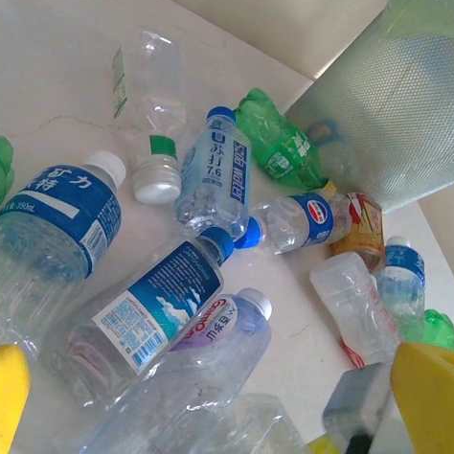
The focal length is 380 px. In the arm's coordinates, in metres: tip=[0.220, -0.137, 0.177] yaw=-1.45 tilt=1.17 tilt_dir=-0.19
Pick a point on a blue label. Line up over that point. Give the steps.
Blue label: at (64, 195)
Spot straight below the gripper: (30, 432)
Offset right in the image ≈ -0.026 m (measured parallel to the ground, though from here the point appears right of the landing spot)
Offset up in the image ≈ 0.113 m
Image right, in the arm's axes = (cos(yaw), sin(yaw)) = (cos(-1.45), sin(-1.45)) = (0.121, -0.993)
Image up, in the arm's axes = (-sin(yaw), cos(yaw)) = (0.993, 0.121)
Move = offset right × image right + offset up × image up = -0.026 × (0.121, -0.993) + 0.113 × (0.993, 0.121) = (0.109, 0.039) m
Goal = tip + move = (0.220, -0.137) + (0.109, 0.039) = (0.329, -0.098) m
Length of the move = √(0.109² + 0.039²) = 0.116 m
Lined up before the move (within 0.02 m)? 0.116 ≥ 0.02, so no
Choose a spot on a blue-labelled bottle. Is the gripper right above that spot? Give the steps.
Blue-labelled bottle: at (3, 295)
Spot straight below the gripper: (30, 432)
Offset right in the image ≈ -0.039 m
Offset up in the image ≈ 0.050 m
Image right, in the arm's axes = (cos(yaw), sin(yaw)) = (cos(-1.45), sin(-1.45)) = (0.121, -0.993)
Image up, in the arm's axes = (-sin(yaw), cos(yaw)) = (0.993, 0.121)
Move = offset right × image right + offset up × image up = -0.039 × (0.121, -0.993) + 0.050 × (0.993, 0.121) = (0.045, 0.045) m
Goal = tip + move = (0.220, -0.137) + (0.045, 0.045) = (0.265, -0.092) m
Length of the move = √(0.045² + 0.045²) = 0.064 m
Lined up (within 0.02 m)? 0.064 ≥ 0.02, so no
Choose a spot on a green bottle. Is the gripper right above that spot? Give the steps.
Green bottle: at (283, 151)
Spot straight below the gripper: (30, 432)
Offset right in the image ≈ 0.192 m
Offset up in the image ≈ 0.288 m
Image right, in the arm's axes = (cos(yaw), sin(yaw)) = (cos(-1.45), sin(-1.45)) = (0.121, -0.993)
Image up, in the arm's axes = (-sin(yaw), cos(yaw)) = (0.993, 0.121)
Move = offset right × image right + offset up × image up = 0.192 × (0.121, -0.993) + 0.288 × (0.993, 0.121) = (0.309, -0.156) m
Goal = tip + move = (0.220, -0.137) + (0.309, -0.156) = (0.529, -0.293) m
Length of the move = √(0.309² + (-0.156)²) = 0.346 m
Lined up (within 0.02 m)? 0.346 ≥ 0.02, so no
